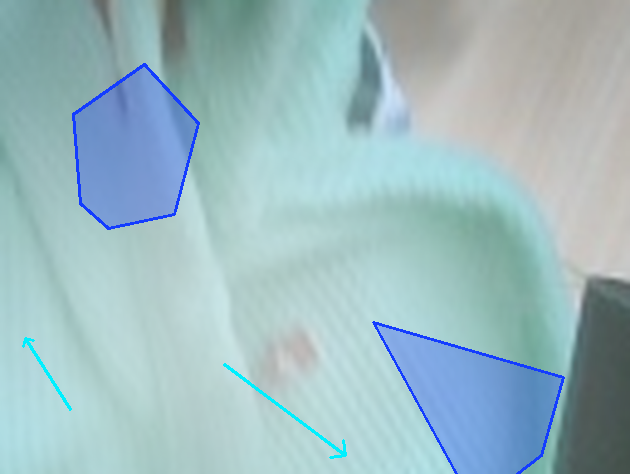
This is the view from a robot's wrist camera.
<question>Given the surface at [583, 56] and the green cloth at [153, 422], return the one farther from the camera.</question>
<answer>the surface at [583, 56]</answer>
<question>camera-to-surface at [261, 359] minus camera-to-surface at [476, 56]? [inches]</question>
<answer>about -2.2 in</answer>
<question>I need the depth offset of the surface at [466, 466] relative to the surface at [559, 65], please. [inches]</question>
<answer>about -2.2 in</answer>
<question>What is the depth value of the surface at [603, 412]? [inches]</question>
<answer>about 3.9 in</answer>
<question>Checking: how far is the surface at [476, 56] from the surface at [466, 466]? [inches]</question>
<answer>about 3.6 in</answer>
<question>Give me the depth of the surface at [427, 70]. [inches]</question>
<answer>about 9.0 in</answer>
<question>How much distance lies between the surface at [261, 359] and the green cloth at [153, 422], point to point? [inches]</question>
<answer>about 0.9 in</answer>
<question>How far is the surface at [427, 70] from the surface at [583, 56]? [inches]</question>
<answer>about 1.4 in</answer>
